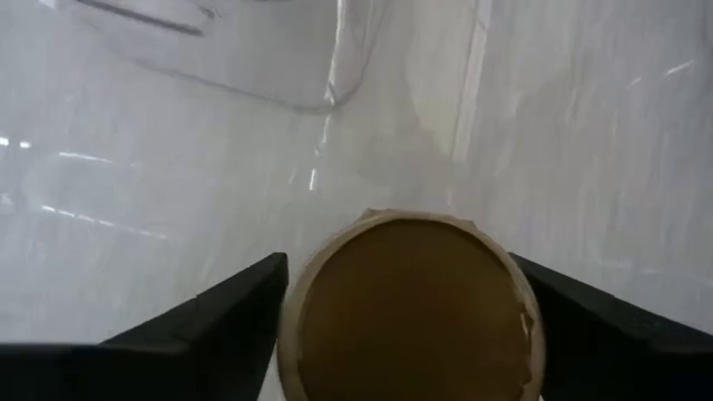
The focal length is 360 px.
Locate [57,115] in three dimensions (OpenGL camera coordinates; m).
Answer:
(-0.169, 0.050, -0.200)

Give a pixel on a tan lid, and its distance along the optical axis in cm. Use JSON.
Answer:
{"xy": [410, 306], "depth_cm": 8.0}

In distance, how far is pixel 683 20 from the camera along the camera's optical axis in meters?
0.203

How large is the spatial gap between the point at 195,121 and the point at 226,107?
0.019 m

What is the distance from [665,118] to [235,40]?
0.244 m

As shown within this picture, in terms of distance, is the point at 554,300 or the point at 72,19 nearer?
the point at 554,300

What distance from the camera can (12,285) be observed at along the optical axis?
0.189 meters

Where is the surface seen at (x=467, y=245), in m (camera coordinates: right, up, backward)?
(0.025, -0.010, -0.084)

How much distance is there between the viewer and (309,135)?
0.646 feet

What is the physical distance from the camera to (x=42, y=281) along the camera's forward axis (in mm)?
189

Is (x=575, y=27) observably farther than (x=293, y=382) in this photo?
Yes

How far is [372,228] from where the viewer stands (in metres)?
0.083

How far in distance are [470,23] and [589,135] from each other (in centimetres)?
9.1

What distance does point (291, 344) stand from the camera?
0.076 meters

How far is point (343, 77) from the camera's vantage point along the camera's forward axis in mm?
201

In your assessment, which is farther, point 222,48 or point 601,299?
point 222,48

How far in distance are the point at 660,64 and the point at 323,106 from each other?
0.190 meters

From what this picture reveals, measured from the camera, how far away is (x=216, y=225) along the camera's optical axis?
0.628 ft
